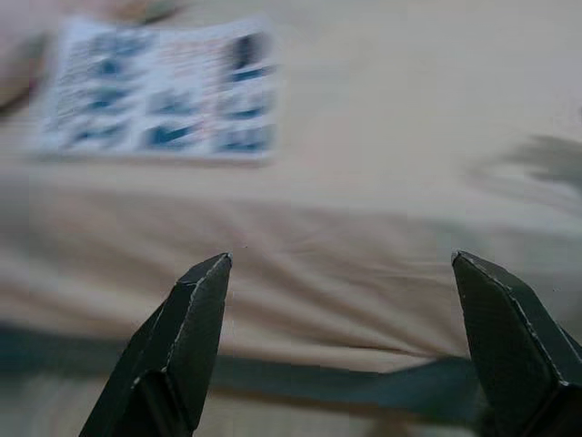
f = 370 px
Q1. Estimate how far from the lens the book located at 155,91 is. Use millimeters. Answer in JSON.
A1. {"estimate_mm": 316}

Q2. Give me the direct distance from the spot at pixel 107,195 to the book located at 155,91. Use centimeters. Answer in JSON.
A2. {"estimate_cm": 10.3}

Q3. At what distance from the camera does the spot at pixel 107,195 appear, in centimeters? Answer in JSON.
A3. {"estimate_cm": 27.6}

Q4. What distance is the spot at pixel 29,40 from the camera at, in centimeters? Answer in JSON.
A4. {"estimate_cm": 30.7}

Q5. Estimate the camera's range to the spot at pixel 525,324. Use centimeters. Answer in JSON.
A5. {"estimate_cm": 7.4}

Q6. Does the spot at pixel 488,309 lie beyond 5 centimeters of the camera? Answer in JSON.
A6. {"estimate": true}

